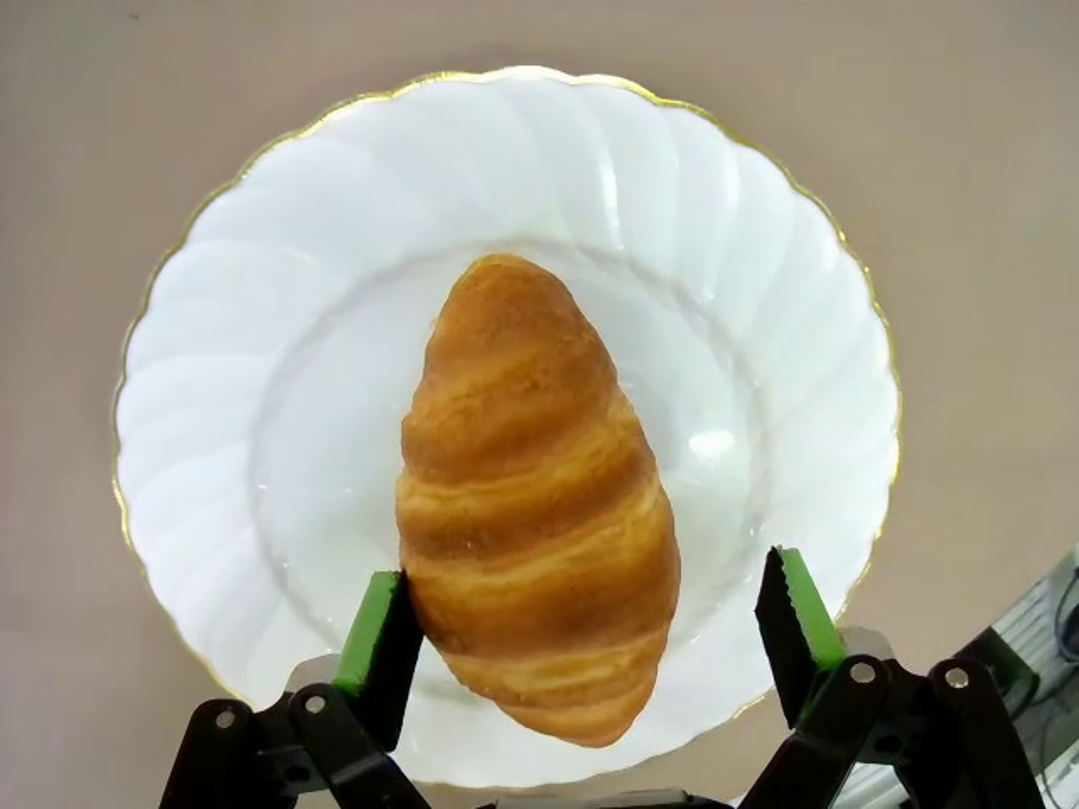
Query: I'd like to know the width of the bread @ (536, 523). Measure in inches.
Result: 2.3 in
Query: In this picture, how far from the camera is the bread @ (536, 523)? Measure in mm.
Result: 120 mm
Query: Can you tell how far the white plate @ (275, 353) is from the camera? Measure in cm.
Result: 13.7 cm
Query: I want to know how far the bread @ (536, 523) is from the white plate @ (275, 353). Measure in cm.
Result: 7.4 cm
